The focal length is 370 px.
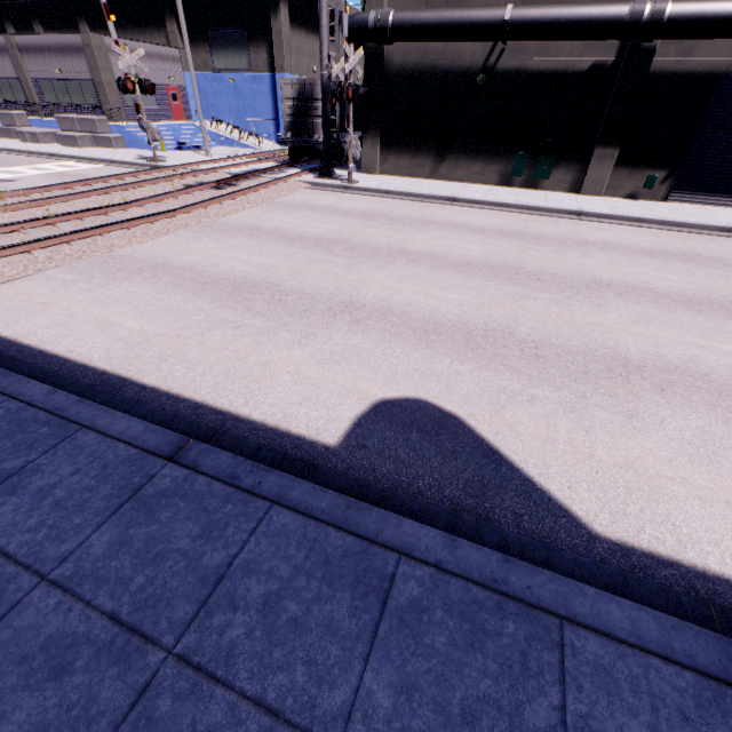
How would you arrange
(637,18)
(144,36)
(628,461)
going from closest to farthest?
(628,461), (637,18), (144,36)

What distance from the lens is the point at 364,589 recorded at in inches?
112

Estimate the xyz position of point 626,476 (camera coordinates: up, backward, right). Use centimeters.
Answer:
(-126, -417, 296)

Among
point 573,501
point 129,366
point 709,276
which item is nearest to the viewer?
point 573,501

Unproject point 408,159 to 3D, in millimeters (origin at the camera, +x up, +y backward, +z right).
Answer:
(10832, -19203, 2250)

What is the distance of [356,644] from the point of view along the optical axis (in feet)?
8.39

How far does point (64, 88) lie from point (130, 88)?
1572 cm

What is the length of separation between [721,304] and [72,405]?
1216cm

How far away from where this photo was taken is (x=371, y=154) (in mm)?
19547

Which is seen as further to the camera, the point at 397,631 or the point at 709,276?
the point at 709,276

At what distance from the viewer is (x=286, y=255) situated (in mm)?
9797

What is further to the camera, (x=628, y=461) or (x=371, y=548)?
(x=628, y=461)

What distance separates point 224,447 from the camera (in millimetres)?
4219

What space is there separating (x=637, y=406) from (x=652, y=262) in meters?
7.57

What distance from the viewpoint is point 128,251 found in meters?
9.67

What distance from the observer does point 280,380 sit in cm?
539

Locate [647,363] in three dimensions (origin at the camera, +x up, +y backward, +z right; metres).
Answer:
(0.05, -6.11, 4.70)

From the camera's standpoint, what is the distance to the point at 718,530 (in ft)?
12.0

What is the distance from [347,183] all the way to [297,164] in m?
6.77

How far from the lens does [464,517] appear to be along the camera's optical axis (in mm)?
3600

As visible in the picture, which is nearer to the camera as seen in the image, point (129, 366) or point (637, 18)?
point (129, 366)

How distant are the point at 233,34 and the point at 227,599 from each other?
39.6 meters

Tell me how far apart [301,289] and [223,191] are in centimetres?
1063
